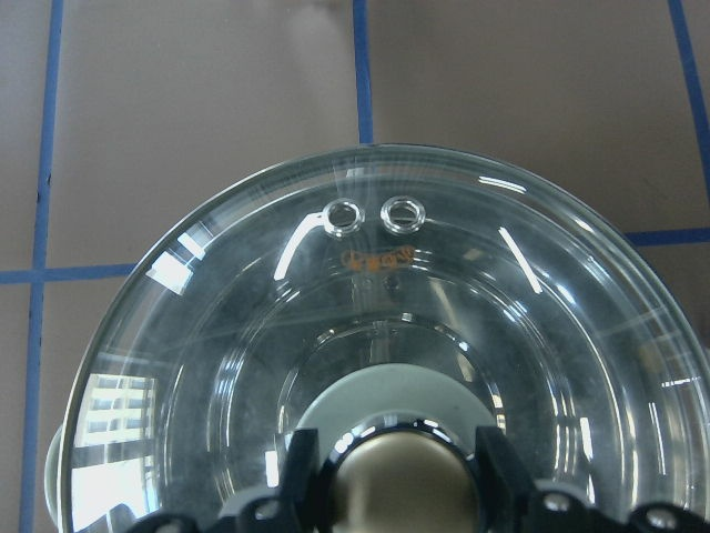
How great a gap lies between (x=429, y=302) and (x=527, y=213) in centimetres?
5.1

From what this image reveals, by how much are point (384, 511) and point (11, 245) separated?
1.214ft

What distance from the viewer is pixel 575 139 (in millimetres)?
366

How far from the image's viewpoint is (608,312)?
7.48 inches

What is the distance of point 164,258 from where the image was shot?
197 millimetres

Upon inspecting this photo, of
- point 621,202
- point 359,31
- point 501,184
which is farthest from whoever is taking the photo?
point 359,31

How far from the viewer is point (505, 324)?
0.203m

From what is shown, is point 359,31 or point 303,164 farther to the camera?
point 359,31

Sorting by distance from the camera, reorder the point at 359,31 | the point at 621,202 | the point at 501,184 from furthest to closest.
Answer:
the point at 359,31, the point at 621,202, the point at 501,184

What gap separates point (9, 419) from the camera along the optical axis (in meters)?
0.354

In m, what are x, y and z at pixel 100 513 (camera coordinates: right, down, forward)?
(-0.094, 0.090, 0.183)

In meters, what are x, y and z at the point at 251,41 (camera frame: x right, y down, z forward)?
(-0.085, -0.170, 0.394)

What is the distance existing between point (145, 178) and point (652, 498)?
0.361 metres

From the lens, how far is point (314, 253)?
0.206 meters

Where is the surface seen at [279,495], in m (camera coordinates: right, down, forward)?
(-0.019, 0.054, 0.119)

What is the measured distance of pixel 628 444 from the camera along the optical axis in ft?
0.617

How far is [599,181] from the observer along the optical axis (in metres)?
0.360

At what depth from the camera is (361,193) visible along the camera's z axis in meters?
0.204

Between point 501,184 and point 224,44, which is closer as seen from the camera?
point 501,184

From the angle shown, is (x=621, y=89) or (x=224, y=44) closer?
(x=621, y=89)

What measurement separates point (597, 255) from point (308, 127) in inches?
9.75

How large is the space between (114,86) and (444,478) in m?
0.388

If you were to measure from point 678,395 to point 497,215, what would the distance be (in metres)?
0.090
